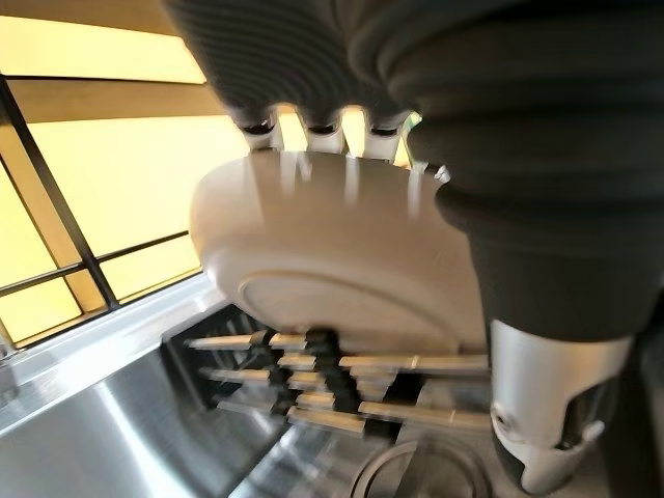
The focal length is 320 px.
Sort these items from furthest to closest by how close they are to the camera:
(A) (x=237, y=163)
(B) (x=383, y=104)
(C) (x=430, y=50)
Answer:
(A) (x=237, y=163) > (B) (x=383, y=104) > (C) (x=430, y=50)

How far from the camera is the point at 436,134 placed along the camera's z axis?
60mm

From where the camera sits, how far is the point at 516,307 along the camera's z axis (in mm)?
66

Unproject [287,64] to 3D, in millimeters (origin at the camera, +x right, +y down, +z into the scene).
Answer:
(-11, -45, 72)

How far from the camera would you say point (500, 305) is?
0.07 metres

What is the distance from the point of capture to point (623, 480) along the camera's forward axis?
0.15 metres

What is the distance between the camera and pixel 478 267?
0.227ft

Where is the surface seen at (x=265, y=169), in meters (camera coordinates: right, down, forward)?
(-0.030, -0.039, 0.131)

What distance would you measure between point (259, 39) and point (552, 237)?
68 millimetres

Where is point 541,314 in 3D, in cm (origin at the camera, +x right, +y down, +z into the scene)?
(3.9, 0.9, 6.4)

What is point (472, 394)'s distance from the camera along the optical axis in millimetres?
157

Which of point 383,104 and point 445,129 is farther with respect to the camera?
point 383,104

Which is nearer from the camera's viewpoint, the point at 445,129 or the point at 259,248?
the point at 445,129

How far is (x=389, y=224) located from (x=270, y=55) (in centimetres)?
6.6

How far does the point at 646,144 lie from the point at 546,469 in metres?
0.08

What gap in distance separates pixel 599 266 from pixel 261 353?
19.5 centimetres

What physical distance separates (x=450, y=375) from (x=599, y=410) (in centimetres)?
8.1

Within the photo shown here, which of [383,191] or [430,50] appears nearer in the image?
[430,50]

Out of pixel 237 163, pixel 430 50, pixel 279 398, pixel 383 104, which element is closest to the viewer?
pixel 430 50

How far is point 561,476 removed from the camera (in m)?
0.09

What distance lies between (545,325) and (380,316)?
3.35 inches

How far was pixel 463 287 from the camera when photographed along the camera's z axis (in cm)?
12.5

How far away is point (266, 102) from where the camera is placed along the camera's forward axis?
0.09 metres
